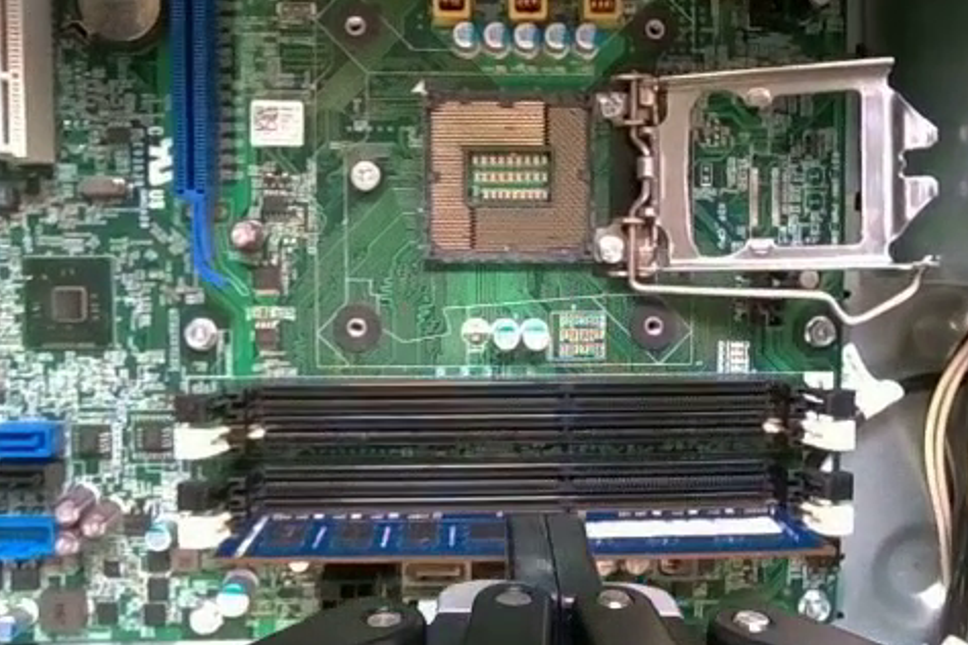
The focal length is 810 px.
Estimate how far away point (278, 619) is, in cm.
20.7
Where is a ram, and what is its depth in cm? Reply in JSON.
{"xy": [464, 535], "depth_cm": 18.7}
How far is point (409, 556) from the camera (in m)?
0.179
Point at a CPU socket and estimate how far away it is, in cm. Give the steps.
Position in the image: (509, 178)
Opposite edges: (508, 98), (508, 260)
Span in pixels = 260 - 98 = 162 px
True span ~ 4.0 cm
Distance from the camera = focal length * true span / span in pixels = 810 * 4.0 / 162 = 20.0 cm
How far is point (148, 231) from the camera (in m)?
0.201
